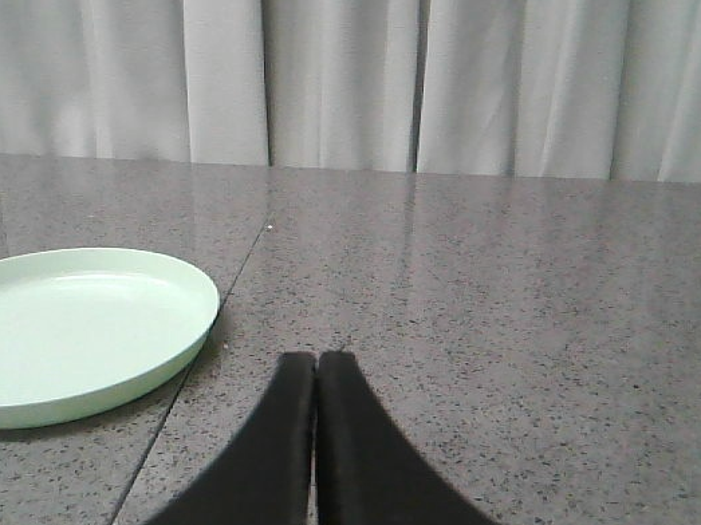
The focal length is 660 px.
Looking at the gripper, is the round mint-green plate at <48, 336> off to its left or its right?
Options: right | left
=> left
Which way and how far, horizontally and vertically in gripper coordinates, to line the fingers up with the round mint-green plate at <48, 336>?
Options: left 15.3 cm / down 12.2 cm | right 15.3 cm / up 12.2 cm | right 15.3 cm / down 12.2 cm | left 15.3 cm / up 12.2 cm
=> left 15.3 cm / down 12.2 cm
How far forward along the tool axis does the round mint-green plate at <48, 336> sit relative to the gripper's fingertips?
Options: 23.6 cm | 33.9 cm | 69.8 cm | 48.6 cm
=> 23.6 cm
